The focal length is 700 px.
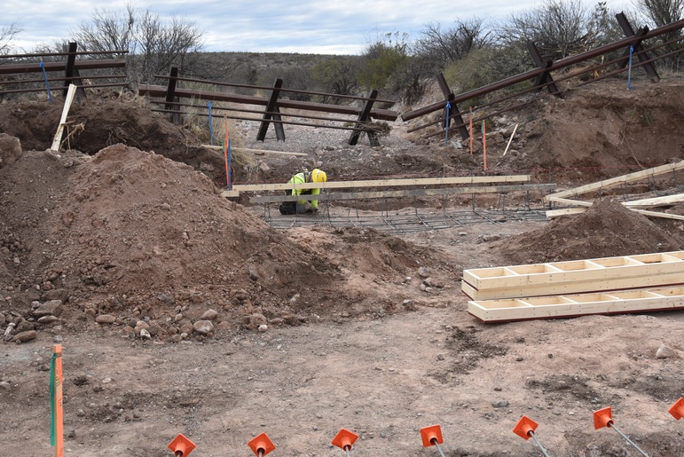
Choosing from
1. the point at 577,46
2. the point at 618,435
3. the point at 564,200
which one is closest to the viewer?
the point at 618,435

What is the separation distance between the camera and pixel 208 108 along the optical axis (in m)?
15.8

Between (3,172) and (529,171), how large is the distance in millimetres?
11397

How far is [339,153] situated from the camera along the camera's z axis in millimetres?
16623

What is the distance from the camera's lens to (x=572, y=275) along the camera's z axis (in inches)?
306

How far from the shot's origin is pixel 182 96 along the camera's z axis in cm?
1583

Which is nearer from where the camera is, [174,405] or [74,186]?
[174,405]

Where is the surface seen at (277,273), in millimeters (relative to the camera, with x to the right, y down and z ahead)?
(-760, 529, 8159)

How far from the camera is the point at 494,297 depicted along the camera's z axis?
7655 millimetres

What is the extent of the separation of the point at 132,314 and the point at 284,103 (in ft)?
33.4

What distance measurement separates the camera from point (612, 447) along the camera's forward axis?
4.86m

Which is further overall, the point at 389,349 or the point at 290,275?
the point at 290,275

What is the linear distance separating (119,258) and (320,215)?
5.51m

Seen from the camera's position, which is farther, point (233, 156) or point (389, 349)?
point (233, 156)

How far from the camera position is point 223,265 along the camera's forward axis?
7.97m

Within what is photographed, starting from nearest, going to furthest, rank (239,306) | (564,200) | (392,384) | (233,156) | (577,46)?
(392,384)
(239,306)
(564,200)
(233,156)
(577,46)

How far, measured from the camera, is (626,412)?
208 inches

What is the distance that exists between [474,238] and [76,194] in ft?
19.8

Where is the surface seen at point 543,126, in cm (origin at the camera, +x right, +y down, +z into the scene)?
(490, -249, 1711)

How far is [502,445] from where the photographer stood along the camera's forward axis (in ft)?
16.0

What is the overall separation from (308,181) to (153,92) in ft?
15.8

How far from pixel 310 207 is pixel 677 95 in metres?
10.2

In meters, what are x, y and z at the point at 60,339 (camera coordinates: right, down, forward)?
(-2.73, 1.08, 6.71)
